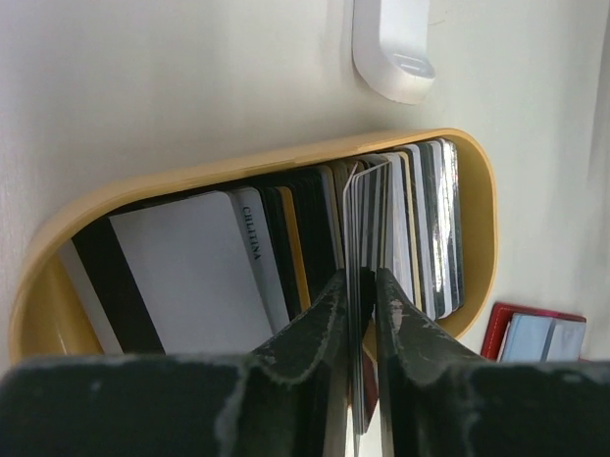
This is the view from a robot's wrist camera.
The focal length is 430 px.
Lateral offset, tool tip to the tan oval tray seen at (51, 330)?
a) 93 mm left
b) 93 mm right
a

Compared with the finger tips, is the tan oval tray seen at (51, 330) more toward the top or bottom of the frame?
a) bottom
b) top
a

